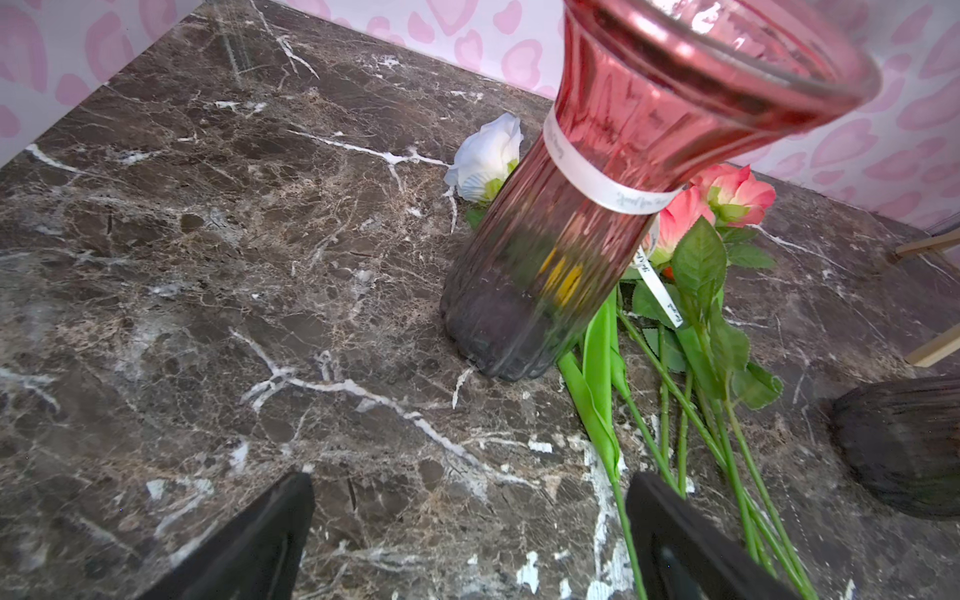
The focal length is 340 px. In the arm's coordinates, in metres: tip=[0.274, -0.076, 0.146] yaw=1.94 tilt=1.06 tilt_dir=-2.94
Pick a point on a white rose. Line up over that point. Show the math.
White rose: pixel (488, 151)
Spot straight below the gripper: (406, 508)
Error right in the picture ≈ 0.034 m
Error up in the picture ≈ 0.239 m
Picture right, in the arm's axes = (cos(yaw), sin(yaw)) = (cos(1.94), sin(1.94)) = (-0.361, 0.933)
Picture up, in the arm's axes = (-sin(yaw), cos(yaw)) = (-0.933, -0.361)
Move = error right · picture right + error up · picture up = 0.034 · (-0.361, 0.933) + 0.239 · (-0.933, -0.361) = (-0.235, -0.055) m
Target = tip + move = (0.274, -0.076) + (-0.235, -0.055) = (0.039, -0.131) m
Distance to move = √((-0.235)² + (-0.055)²) = 0.241 m
Lined up already (within 0.02 m)? 0.241 ≥ 0.02, so no
